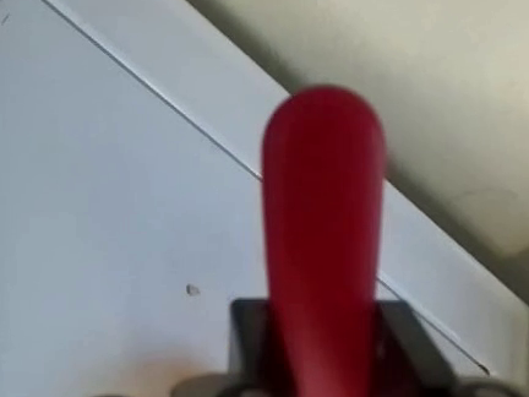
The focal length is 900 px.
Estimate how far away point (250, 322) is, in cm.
15.5
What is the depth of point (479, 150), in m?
0.70
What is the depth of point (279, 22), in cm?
66.0
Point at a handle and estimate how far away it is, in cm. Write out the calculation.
Position in the image: (323, 213)
Opposite edges: (270, 286), (374, 286)
Size in pixels = 374 - 270 = 104 px
Actual size ~ 1.8 cm
Distance = focal length * actual size / size in pixels = 900 * 1.8 / 104 = 15.6 cm
